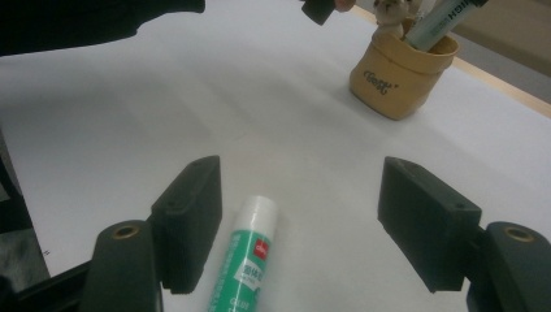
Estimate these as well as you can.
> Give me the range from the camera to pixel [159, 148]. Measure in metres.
Approx. 0.229 metres.
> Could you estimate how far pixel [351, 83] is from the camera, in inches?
Approx. 12.4 inches.
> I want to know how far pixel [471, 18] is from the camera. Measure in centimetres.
Approx. 136.0 centimetres.
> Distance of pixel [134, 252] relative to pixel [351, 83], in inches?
Approx. 11.8 inches.
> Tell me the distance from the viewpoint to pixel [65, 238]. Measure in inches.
Approx. 6.8 inches.
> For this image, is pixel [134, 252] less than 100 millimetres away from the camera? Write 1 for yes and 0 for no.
1
